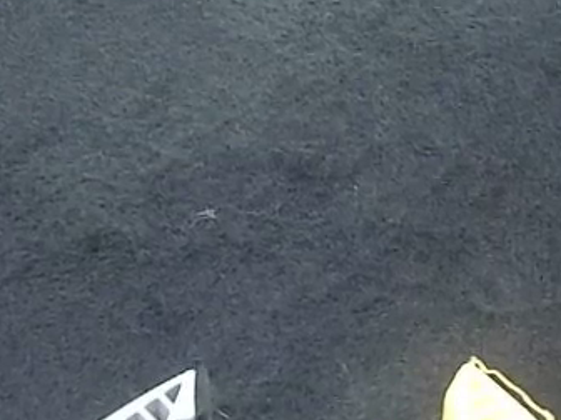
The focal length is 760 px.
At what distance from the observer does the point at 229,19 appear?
0.779 feet

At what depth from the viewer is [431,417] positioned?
0.598ft

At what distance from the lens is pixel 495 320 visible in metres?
0.199

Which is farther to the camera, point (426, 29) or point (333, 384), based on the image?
point (426, 29)

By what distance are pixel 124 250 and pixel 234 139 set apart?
0.047 meters

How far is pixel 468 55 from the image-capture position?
0.815ft

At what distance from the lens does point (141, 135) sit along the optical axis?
0.209 m

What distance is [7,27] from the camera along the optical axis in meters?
0.220

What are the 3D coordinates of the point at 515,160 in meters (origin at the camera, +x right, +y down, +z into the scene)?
(0.069, -0.014, 0.229)

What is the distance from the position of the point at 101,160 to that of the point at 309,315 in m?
0.069

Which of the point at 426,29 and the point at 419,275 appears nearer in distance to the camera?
the point at 419,275

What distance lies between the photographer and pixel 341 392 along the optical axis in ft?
0.594

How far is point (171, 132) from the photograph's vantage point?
0.695ft

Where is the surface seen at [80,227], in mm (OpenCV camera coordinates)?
(-51, 4, 191)

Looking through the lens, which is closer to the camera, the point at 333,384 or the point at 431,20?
the point at 333,384

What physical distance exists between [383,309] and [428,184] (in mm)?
43

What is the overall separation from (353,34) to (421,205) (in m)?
0.064

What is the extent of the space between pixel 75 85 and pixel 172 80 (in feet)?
0.090

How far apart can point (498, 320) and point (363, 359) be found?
39mm

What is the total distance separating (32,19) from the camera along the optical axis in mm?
223

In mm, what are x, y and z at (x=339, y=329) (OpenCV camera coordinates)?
(15, 30, 190)
